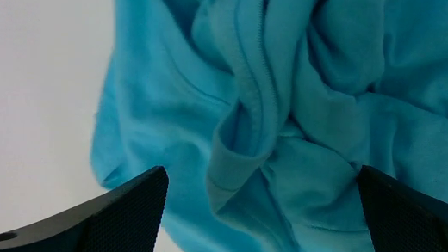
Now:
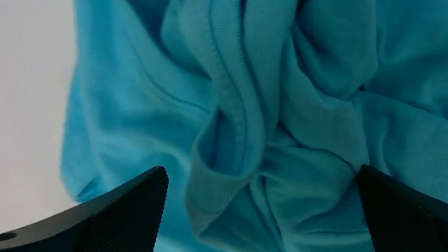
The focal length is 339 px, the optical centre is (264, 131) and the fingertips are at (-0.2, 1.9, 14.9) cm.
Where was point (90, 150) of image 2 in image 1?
[120, 138]
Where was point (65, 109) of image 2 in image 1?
[98, 100]
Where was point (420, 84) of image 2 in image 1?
[425, 86]
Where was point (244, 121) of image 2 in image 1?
[261, 110]
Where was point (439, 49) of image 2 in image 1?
[444, 55]
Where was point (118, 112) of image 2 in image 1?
[148, 103]
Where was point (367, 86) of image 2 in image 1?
[377, 88]
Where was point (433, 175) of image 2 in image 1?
[437, 171]
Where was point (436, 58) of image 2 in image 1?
[441, 63]
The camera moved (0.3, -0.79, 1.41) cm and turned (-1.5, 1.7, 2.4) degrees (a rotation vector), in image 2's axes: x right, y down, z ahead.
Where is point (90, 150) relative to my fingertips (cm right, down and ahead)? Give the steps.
In image 1: (120, 138)
Lens distortion: small
With the camera's turn undone = (120, 138) rotated by (1.5, -1.7, -2.4) degrees = (108, 135)
Shift in x = 108 − 90 = 18 px
Pixels from centre = 108 − 264 = -156 px
Depth = (focal length × move right − pixels from centre × move ahead) ÷ shift = (339 × 0.3 − (-156) × 1.41) ÷ 18 = (101.7 − (-219.96)) ÷ 18 = 321.66 ÷ 18 = 17.9 cm
Right of the camera = (x − centre x) × depth ÷ focal length = (90 − 264) × 17.9 ÷ 339 = -9.2 cm
Down from the camera = (y − centre y) × depth ÷ focal length = (150 − 131) × 17.9 ÷ 339 = 1.0 cm
Offset = (right, down, depth) − fingertips = (-9.2, 1.0, 17.9) − (-0.2, 1.9, 14.9) = (-9.0, -0.9, 3.0) cm
Would closing now pinch that exact spot? no
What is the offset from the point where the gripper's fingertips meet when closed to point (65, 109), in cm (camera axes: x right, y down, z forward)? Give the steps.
In image 1: (98, 100)
Lens distortion: small, but the point shifts too little to triangulate reliably
Depth by eye ≈ 20.1 cm
Right of the camera ≈ -12.0 cm
Down from the camera ≈ -1.3 cm
Offset = (right, down, depth) − fingertips = (-12.0, -1.3, 20.1) − (-0.2, 1.9, 14.9) = (-11.8, -3.2, 5.2) cm
Would closing now pinch that exact spot? no
